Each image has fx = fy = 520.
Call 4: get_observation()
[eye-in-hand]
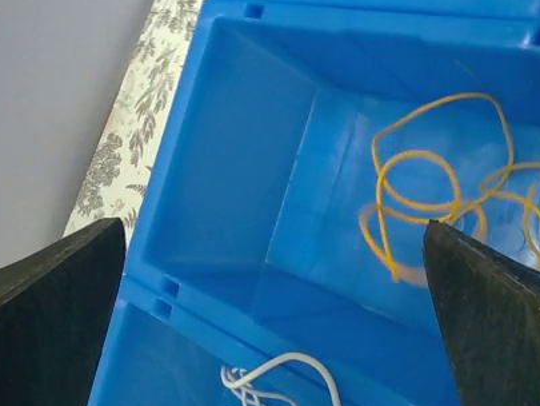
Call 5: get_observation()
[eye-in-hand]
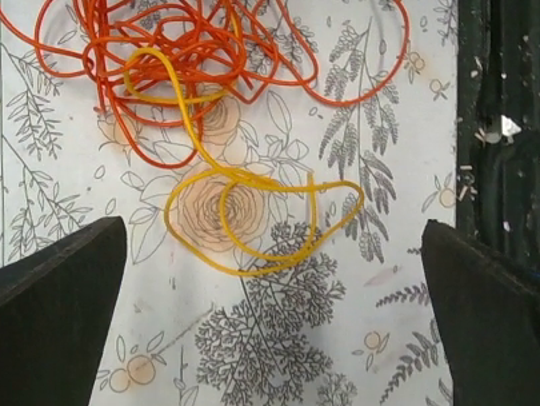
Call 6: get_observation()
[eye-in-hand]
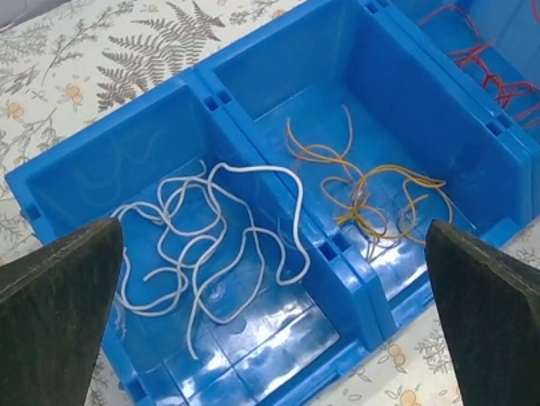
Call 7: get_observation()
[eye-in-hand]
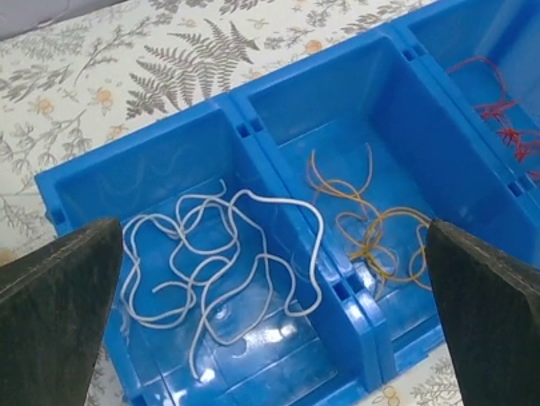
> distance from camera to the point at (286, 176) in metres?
0.373
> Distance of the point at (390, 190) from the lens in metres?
0.491
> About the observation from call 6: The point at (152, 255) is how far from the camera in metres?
0.443
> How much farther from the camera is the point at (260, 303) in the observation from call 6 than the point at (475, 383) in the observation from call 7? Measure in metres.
0.313
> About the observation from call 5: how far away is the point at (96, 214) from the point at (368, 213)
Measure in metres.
0.120
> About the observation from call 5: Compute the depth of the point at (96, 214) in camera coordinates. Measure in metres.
0.227
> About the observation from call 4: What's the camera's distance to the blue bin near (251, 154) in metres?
0.316
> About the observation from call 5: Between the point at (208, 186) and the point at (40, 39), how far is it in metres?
0.097
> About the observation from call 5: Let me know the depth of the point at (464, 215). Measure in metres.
0.245
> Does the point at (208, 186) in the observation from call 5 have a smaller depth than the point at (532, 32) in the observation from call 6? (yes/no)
Yes
